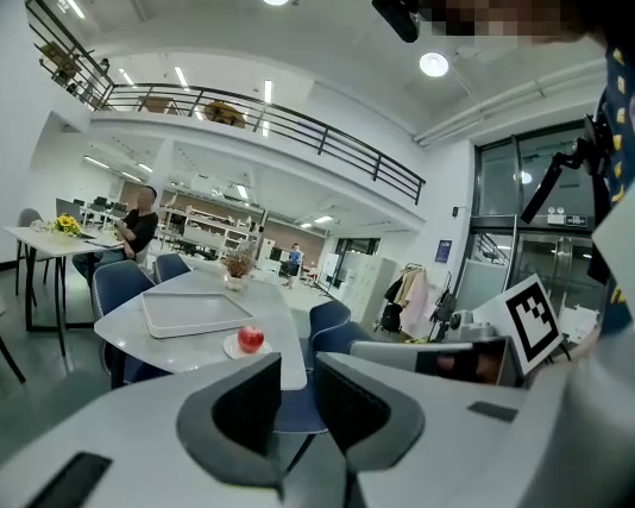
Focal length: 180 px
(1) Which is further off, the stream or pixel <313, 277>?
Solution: Not in frame
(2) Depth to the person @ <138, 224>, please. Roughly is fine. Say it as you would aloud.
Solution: One hundred twenty-six centimetres
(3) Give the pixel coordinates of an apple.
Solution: <250, 338>
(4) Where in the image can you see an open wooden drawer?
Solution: No open wooden drawer in this image
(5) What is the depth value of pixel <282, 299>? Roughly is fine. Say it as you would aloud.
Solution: One hundred fifteen centimetres
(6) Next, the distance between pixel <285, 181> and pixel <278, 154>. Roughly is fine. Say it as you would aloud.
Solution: One hundred sixteen centimetres
